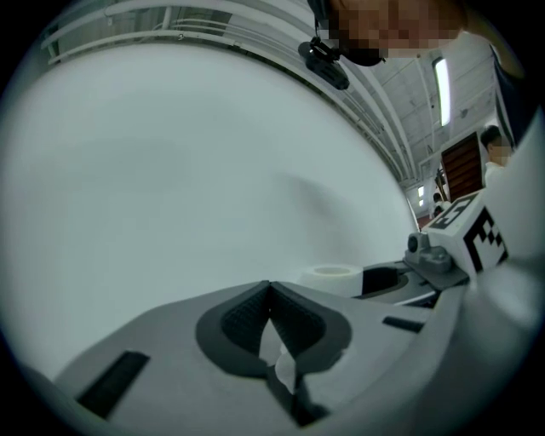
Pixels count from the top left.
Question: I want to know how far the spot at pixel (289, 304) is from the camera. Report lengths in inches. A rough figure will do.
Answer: 3 in.

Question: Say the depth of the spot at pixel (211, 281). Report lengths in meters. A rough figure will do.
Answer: Close to 0.12 m.

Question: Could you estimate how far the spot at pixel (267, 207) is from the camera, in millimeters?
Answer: Maybe 186 mm.

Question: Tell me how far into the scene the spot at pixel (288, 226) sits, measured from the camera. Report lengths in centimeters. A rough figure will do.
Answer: Somewhere near 19 cm.

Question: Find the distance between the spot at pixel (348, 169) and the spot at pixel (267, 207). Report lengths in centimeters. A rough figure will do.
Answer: It comes to 37 cm.

